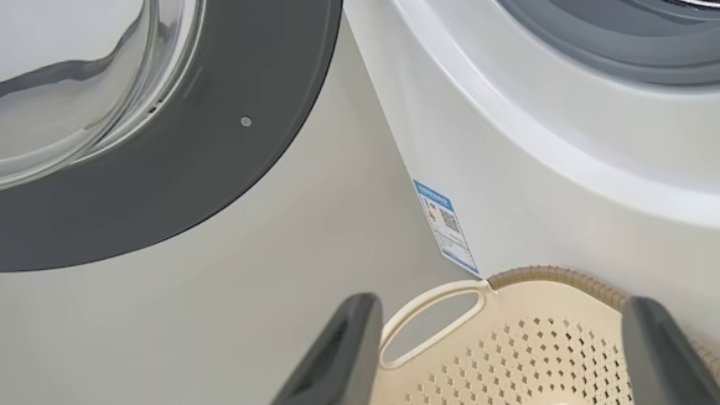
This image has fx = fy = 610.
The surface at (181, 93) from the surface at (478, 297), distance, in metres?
Roughly 0.262 metres.
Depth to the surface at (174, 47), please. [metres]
0.426 metres from the camera.
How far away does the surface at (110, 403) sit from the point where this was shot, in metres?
Looks like 0.700 metres.
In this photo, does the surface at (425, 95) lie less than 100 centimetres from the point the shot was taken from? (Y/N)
Y.
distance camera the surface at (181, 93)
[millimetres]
Somewhere near 455 millimetres.
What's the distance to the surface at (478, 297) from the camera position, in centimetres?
46.2 centimetres or so.
